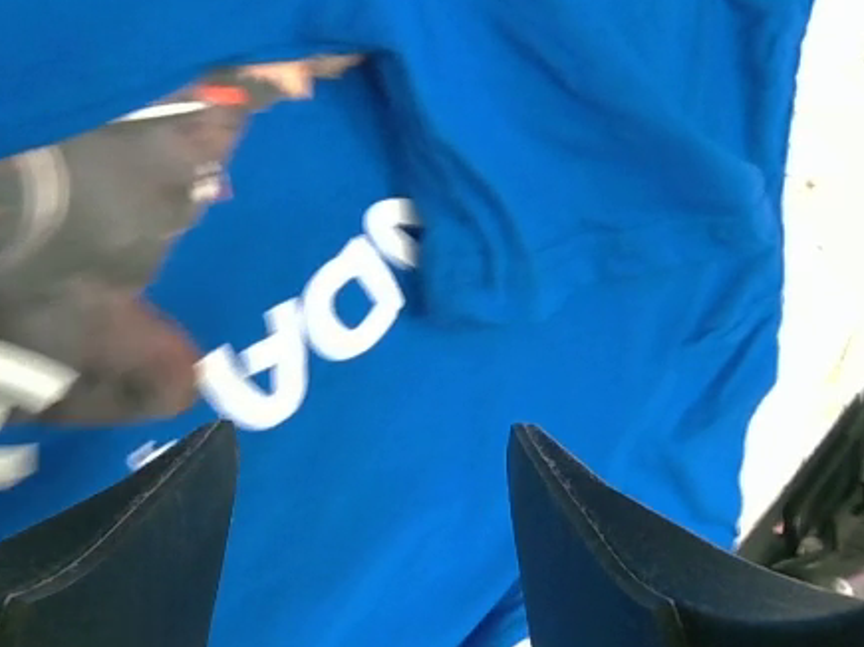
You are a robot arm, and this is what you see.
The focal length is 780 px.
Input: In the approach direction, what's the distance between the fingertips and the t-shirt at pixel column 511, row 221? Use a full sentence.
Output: In the gripper's forward direction, the gap from the tips to the t-shirt at pixel column 511, row 221 measures 8.8 centimetres.
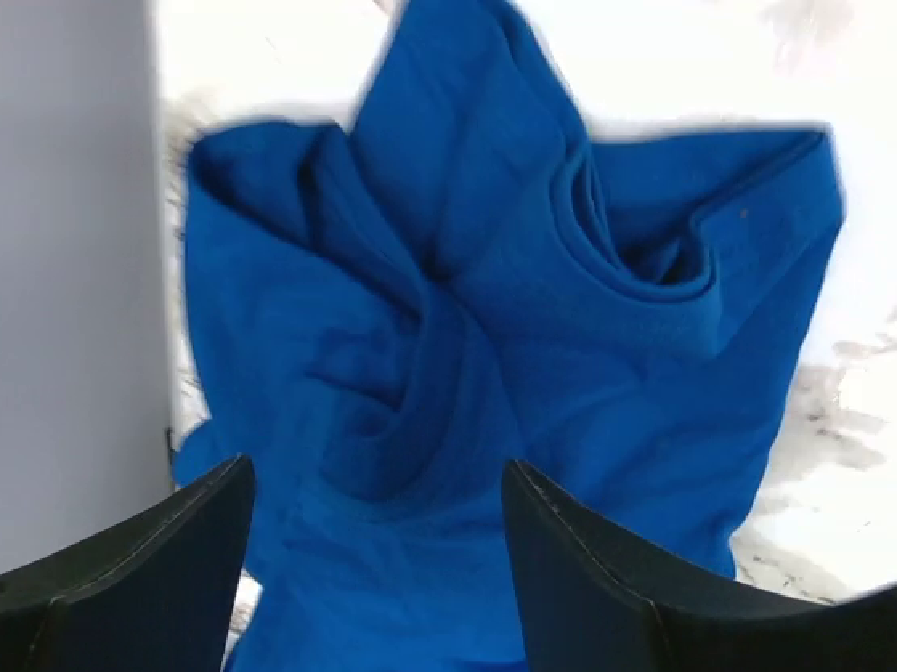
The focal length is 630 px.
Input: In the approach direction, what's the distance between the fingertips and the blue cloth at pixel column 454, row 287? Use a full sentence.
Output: In the gripper's forward direction, the gap from the tips to the blue cloth at pixel column 454, row 287 measures 7.0 centimetres.
